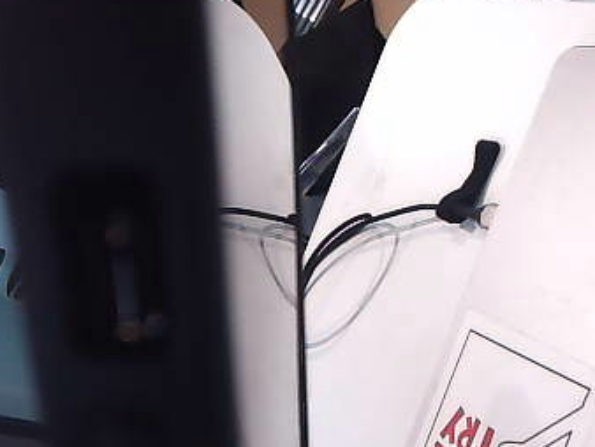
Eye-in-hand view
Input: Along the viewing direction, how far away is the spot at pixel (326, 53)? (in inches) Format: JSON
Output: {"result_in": 76.7}
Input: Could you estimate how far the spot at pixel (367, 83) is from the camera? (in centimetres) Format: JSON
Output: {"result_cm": 189.9}
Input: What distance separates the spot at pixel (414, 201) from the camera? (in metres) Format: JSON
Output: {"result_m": 0.472}
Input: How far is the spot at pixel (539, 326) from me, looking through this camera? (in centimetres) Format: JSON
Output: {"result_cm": 33.1}
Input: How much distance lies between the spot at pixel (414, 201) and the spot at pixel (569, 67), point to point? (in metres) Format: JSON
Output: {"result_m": 0.134}
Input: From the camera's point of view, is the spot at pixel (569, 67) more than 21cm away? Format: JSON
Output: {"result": true}
